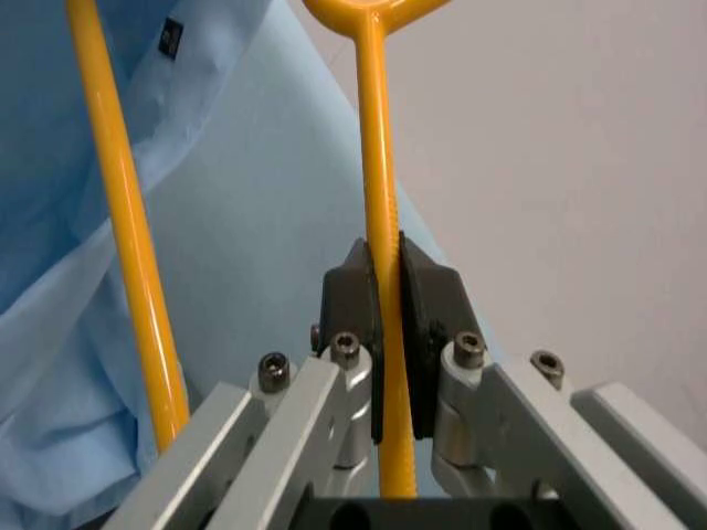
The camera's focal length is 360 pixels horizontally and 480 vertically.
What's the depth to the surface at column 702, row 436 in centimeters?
Roughly 52.7 centimeters from the viewpoint.
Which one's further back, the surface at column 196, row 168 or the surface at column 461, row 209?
I'd go with the surface at column 461, row 209.
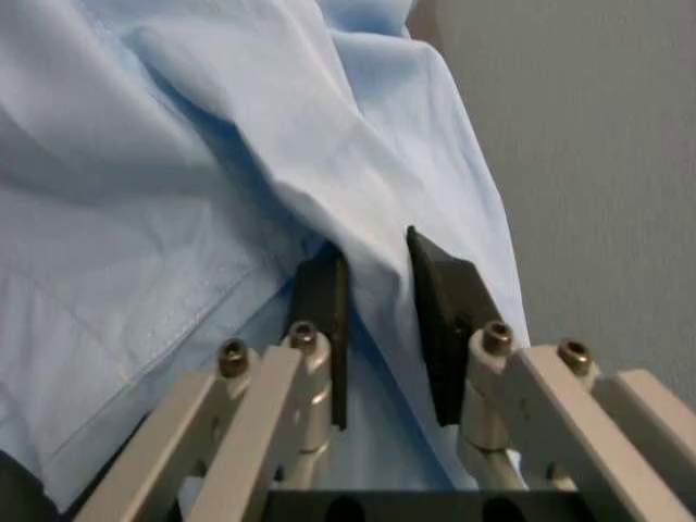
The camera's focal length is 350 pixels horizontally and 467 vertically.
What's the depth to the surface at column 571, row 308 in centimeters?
Roughly 39.9 centimeters from the viewpoint.
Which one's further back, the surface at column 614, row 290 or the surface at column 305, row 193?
I'd go with the surface at column 614, row 290.
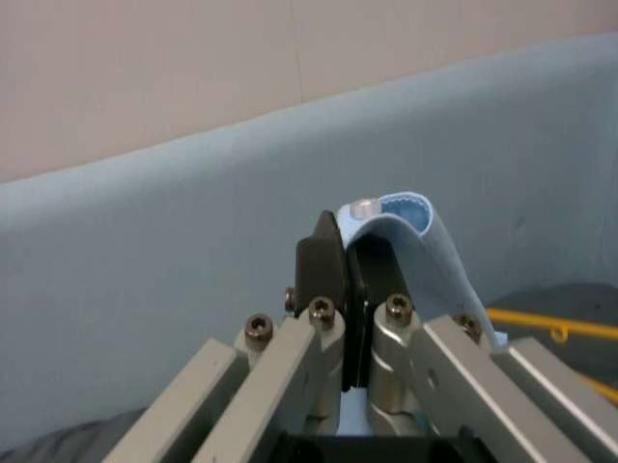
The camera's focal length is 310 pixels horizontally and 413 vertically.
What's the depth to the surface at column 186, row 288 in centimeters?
Roughly 56.7 centimeters from the viewpoint.
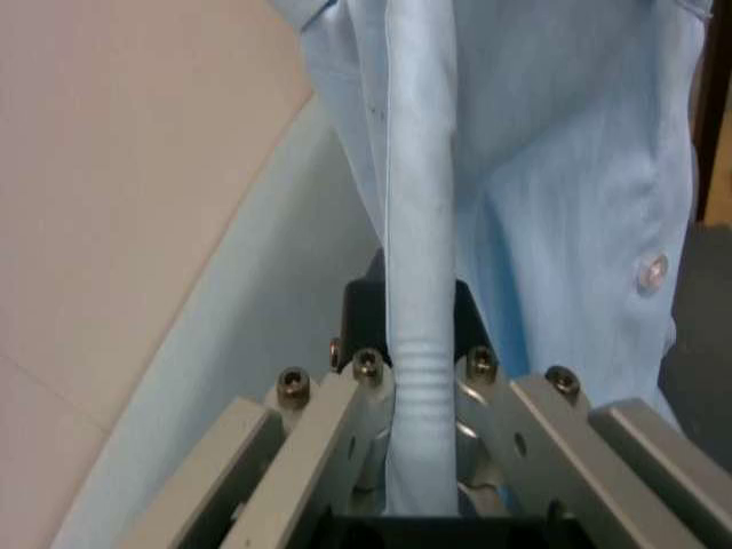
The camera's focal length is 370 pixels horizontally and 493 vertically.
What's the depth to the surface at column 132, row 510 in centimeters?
Roughly 41.2 centimeters from the viewpoint.
